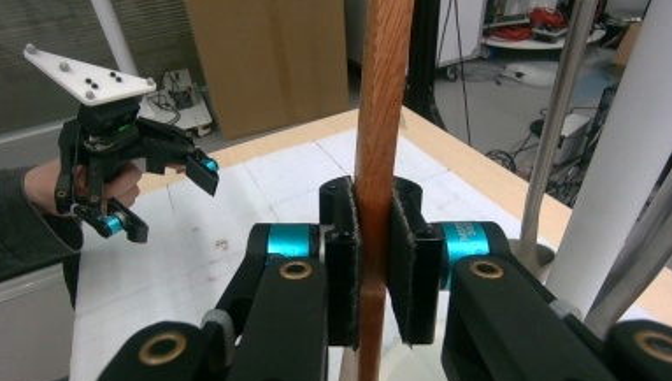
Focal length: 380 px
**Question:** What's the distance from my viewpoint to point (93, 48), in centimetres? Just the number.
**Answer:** 226.4

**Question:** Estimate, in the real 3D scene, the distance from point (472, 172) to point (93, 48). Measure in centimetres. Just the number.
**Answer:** 251.2

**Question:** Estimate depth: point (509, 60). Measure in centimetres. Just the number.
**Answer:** 274.7

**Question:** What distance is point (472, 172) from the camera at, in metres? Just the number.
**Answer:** 0.582

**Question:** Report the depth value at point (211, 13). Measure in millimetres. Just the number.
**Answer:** 1684

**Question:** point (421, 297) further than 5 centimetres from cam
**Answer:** Yes

